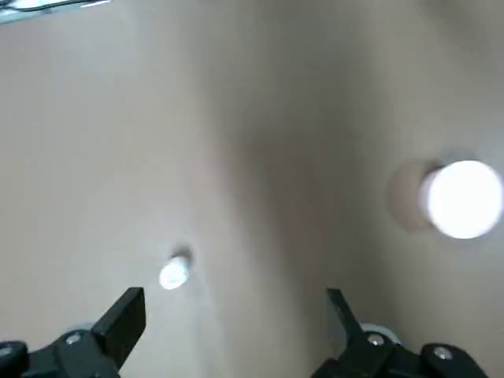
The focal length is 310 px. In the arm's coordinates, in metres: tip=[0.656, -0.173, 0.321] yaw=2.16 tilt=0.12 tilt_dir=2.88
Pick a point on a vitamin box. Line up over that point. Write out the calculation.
Vitamin box: pixel (172, 274)
Spot straight below the gripper: (232, 216)
Offset right in the image ≈ -0.085 m
Offset up in the image ≈ -0.075 m
Image right, in the arm's axes = (cos(yaw), sin(yaw)) = (cos(2.16), sin(2.16)) = (-0.556, 0.831)
Image up, in the arm's axes = (-sin(yaw), cos(yaw)) = (-0.831, -0.556)
Move = offset right × image right + offset up × image up = -0.085 × (-0.556, 0.831) + (-0.075) × (-0.831, -0.556) = (0.110, -0.029) m
Goal = tip + move = (0.656, -0.173) + (0.110, -0.029) = (0.766, -0.202) m
Distance to move = √(0.110² + (-0.029)²) = 0.114 m
Lined up before moving (within 0.02 m)? 0.114 ≥ 0.02, so no
